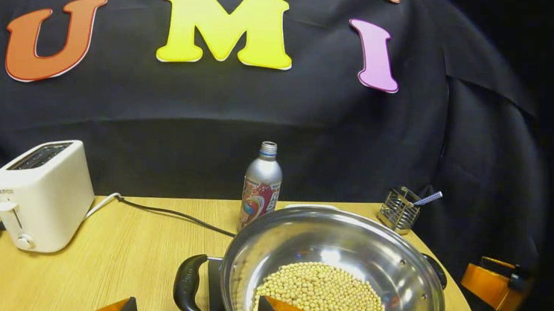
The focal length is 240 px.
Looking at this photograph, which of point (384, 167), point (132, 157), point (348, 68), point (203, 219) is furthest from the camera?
point (384, 167)

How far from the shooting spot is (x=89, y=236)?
0.946 ft

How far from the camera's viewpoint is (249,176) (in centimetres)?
36.8

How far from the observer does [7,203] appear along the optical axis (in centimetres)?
16.5

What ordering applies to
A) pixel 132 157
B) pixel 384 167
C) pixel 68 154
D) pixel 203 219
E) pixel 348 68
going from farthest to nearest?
pixel 384 167 → pixel 348 68 → pixel 132 157 → pixel 203 219 → pixel 68 154

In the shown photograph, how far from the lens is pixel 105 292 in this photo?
0.20m

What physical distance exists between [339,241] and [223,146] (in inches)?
15.97

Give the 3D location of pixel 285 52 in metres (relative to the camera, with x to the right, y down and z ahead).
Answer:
(0.043, -0.311, 0.584)

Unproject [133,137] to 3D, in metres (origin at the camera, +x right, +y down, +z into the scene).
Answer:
(-0.342, -0.065, 0.509)

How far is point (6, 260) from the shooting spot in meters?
0.15

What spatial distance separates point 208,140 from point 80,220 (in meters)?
0.37

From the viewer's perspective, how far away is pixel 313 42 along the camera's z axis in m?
0.60

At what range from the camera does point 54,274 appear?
0.19 meters

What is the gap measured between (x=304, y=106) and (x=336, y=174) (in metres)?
0.25

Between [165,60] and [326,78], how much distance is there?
417mm

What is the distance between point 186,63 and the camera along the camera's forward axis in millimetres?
512

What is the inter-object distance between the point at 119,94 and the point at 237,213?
42.5 centimetres

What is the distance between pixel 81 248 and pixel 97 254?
37 mm

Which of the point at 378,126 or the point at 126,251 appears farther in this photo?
the point at 378,126

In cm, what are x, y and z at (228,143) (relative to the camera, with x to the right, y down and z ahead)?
(-12.0, -3.7, 60.1)

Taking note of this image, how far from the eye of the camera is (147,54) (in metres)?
0.47

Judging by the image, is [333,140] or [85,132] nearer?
[85,132]

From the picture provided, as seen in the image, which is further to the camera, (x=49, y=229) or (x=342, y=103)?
(x=342, y=103)
